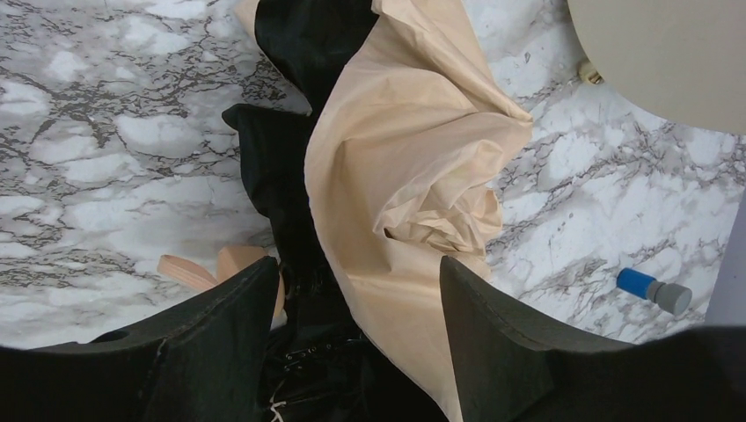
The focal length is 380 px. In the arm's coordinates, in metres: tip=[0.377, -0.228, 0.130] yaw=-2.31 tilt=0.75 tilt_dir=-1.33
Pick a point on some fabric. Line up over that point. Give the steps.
Fabric: pixel (420, 131)
Going straight down, the gripper lands at: (299, 216)
Offset right in the picture ≈ 0.050 m
Offset up in the picture ≈ 0.047 m
Picture right, in the arm's axes = (cos(yaw), sin(yaw)) = (cos(-2.31), sin(-2.31)) = (-0.674, -0.739)
Picture up, in the arm's axes = (-sin(yaw), cos(yaw)) = (0.739, -0.674)
Move = offset right · picture right + offset up · picture up = 0.050 · (-0.674, -0.739) + 0.047 · (0.739, -0.674) = (0.001, -0.069) m
Target = tip + move = (0.377, -0.228) + (0.001, -0.069) = (0.378, -0.297) m
Length of the move = √(0.001² + (-0.069)²) = 0.069 m
Lined up to begin with (within 0.02 m)? 0.069 ≥ 0.02, so no
